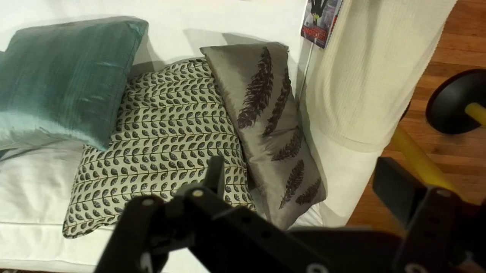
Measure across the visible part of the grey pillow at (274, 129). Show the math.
True span ≈ 46.5 cm
Edge pixels: (242, 44), (305, 211)
Span in the image = √((305 - 242)² + (211 - 44)²) = 178 px
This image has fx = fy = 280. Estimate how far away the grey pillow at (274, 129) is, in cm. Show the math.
Depth = focal length × true span / span in the image = 280 × 46.5 / 178 = 73.1 cm
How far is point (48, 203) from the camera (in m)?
0.711
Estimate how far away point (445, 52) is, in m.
1.244
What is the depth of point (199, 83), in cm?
71.6
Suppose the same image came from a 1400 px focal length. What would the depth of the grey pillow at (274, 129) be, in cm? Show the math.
Depth = focal length × true span / span in the image = 1400 × 46.5 / 178 = 365.7 cm
